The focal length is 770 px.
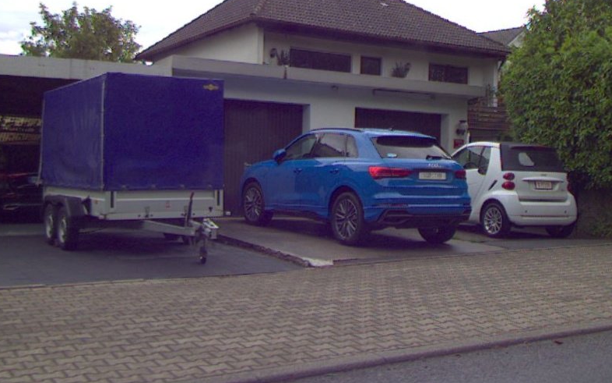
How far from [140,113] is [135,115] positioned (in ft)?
0.27

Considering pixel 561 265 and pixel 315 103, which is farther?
pixel 315 103

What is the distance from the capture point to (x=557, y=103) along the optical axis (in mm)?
13906

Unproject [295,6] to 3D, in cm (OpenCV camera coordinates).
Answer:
(-37, -609, 2606)

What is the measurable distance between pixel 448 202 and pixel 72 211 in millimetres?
4966

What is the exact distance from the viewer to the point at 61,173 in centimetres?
1062

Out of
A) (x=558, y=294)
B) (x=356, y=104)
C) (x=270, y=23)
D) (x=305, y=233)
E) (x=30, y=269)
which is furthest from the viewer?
(x=270, y=23)

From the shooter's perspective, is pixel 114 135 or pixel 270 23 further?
pixel 270 23

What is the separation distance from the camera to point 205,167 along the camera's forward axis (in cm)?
978

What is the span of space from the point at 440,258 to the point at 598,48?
6.10m

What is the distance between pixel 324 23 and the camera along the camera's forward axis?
25563mm

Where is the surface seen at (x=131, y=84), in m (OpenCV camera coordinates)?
(-2.13, -1.25, 9.20)

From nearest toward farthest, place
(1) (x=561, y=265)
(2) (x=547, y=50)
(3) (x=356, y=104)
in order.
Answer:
(1) (x=561, y=265) → (2) (x=547, y=50) → (3) (x=356, y=104)

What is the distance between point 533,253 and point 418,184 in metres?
1.67

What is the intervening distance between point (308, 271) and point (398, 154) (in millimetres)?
2695

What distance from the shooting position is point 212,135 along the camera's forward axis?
9.83m

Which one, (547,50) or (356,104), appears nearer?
(547,50)

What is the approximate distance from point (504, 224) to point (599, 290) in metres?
5.06

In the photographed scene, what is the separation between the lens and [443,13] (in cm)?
3148

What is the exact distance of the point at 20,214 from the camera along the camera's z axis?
46.7 feet

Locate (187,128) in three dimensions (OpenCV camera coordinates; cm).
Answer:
(-151, -77, 962)

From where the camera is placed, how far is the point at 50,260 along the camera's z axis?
8.41 meters

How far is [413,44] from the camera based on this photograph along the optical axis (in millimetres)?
29379
